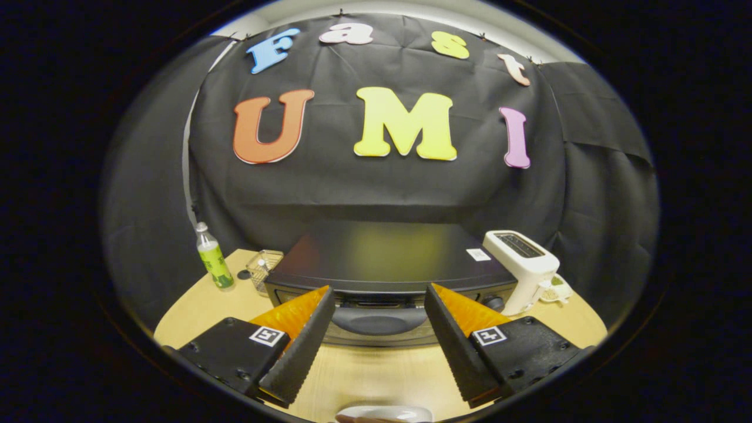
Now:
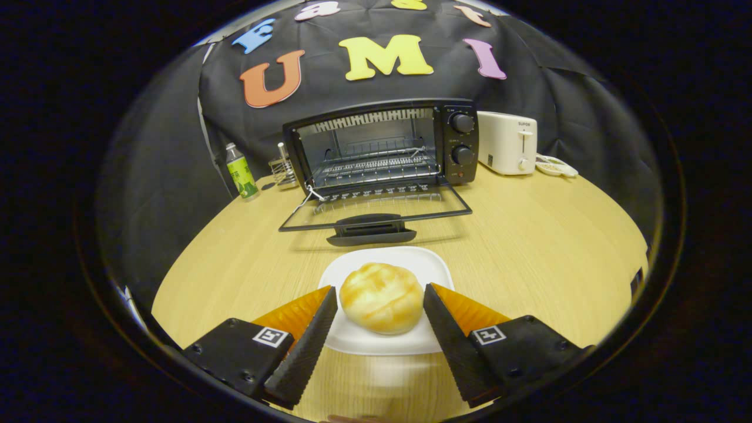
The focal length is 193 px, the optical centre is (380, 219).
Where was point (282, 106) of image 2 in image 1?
[271, 169]
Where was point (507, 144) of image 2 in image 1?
[520, 293]
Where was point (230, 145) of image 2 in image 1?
[201, 228]
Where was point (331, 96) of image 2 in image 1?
[330, 171]
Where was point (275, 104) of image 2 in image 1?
[264, 164]
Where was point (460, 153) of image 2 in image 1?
hidden
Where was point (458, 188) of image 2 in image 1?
hidden
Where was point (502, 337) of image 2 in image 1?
on the gripper
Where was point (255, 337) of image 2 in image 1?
on the gripper
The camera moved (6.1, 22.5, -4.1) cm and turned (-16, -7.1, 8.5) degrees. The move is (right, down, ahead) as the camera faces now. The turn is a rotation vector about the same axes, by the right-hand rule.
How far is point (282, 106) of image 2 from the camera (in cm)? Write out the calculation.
In image 1: (271, 169)
Lens distortion: too large to triangulate
Depth: about 54.4 cm
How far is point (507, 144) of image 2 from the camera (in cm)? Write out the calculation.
In image 1: (520, 293)
Lens distortion: too large to triangulate
Depth: about 30.2 cm
